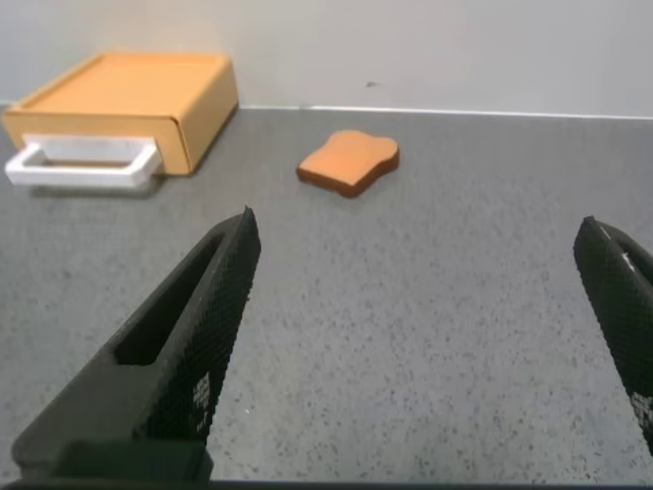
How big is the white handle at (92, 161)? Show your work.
Real size ≈ 15.4 cm
Edge pixels: (11, 159), (159, 163)
Size in the image = √((159 - 11)² + (163 - 159)²) = 148 px
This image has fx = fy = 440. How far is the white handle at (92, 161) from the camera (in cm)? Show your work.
Distance = focal length × real size / size in the image = 440 × 15.4 / 148 = 45.8 cm
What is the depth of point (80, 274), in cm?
40.2
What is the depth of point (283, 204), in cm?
49.1
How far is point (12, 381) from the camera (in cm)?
31.7
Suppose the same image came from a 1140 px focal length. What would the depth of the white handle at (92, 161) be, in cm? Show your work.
Distance = focal length × real size / size in the image = 1140 × 15.4 / 148 = 118.6 cm
